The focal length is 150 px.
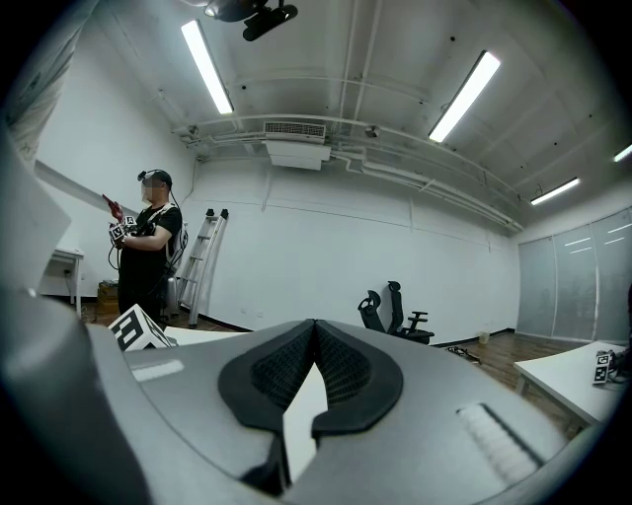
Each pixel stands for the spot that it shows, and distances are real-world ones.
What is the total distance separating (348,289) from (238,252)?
1.819m

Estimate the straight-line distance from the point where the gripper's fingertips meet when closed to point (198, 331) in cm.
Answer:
74.9

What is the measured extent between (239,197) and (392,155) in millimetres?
2867

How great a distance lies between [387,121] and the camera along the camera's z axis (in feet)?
5.762

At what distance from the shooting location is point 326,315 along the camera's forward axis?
208.4 centimetres

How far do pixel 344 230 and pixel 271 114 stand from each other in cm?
199.8

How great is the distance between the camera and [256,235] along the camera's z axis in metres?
2.314

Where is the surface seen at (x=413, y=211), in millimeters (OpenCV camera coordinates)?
(1817, -730, 2442)

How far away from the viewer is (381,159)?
2270 mm

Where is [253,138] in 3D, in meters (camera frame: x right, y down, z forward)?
(-1.035, -1.871, 2.034)

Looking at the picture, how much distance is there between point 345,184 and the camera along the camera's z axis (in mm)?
2527

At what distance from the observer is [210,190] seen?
249.7 centimetres

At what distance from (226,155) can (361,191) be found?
2.841 meters

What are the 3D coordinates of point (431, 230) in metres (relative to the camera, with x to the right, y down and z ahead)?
(2.158, -0.382, 2.372)

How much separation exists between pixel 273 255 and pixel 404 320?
91.18 inches

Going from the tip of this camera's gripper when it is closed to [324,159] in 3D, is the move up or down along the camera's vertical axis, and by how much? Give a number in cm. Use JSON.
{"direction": "up", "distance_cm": 146.6}

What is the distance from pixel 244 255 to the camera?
224.1cm

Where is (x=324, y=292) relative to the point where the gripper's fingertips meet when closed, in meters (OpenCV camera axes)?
(0.137, 0.564, 2.044)

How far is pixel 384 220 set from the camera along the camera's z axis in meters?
2.394

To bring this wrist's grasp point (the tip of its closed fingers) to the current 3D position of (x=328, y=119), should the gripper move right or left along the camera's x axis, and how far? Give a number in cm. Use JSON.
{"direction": "right", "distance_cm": 16.5}

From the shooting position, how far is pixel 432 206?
247.5cm

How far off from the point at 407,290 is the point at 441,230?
1.440m
